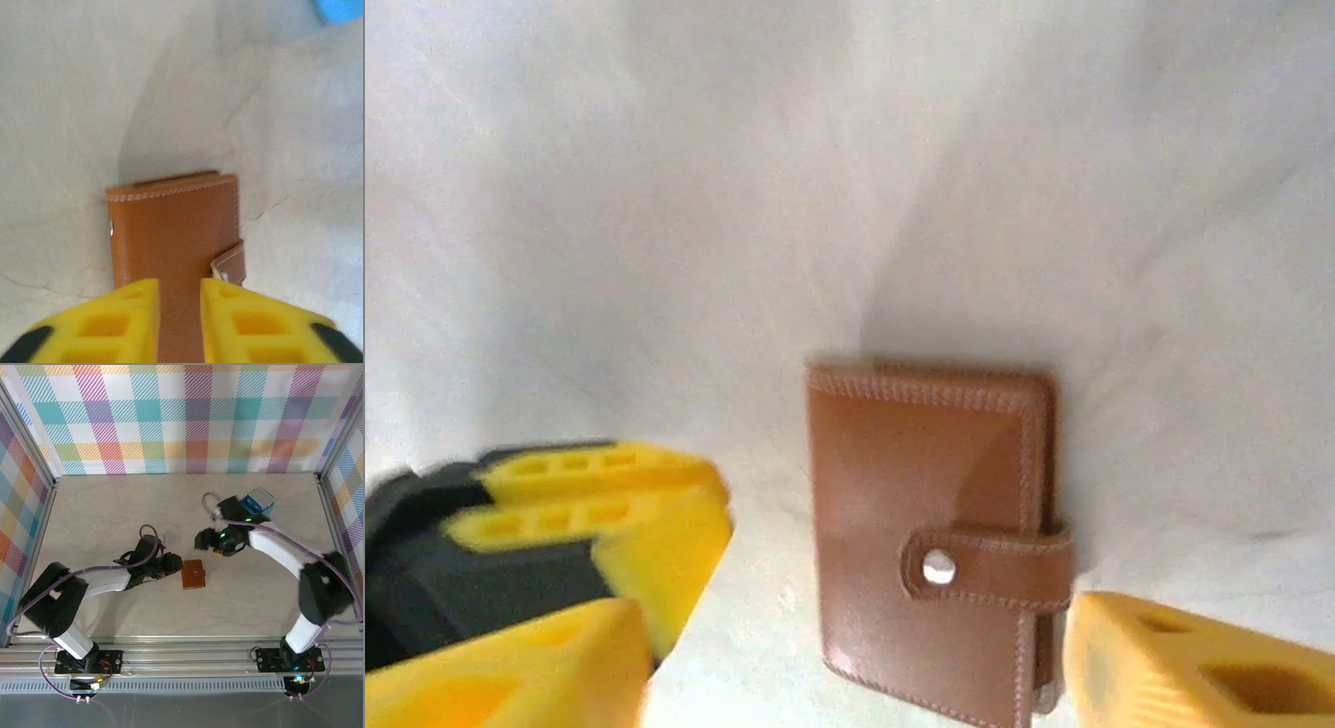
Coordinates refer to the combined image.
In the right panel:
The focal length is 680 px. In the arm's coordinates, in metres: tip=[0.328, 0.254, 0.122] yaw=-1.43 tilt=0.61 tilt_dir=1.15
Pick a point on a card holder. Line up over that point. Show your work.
Card holder: pixel (937, 532)
Where the gripper would land: (1045, 465)
Offset right in the picture: about -0.028 m
Offset up in the picture: about -0.022 m
Picture right, in the arm's axes = (cos(yaw), sin(yaw)) = (cos(-1.43), sin(-1.43)) = (0.140, -0.990)
Picture up, in the arm's axes = (-sin(yaw), cos(yaw)) = (0.990, 0.140)
Move = offset right * picture right + offset up * picture up = -0.028 * (0.140, -0.990) + (-0.022) * (0.990, 0.140) = (-0.026, 0.025) m
Goal = tip + move = (0.328, 0.254) + (-0.026, 0.025) = (0.302, 0.279) m
Distance to move = sqrt((-0.026)^2 + 0.025^2) = 0.036 m
Lined up to begin with (within 0.02 m)? 0.036 >= 0.02, so no
